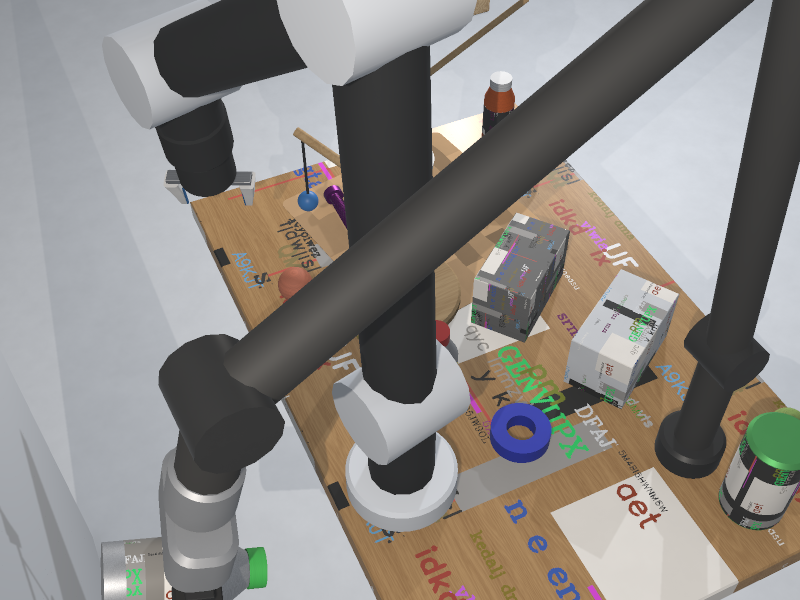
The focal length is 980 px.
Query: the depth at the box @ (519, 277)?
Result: approximately 1132mm
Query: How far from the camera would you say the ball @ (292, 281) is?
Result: approximately 1184mm
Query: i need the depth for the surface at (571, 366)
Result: approximately 1104mm
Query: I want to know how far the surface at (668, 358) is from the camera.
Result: approximately 1153mm
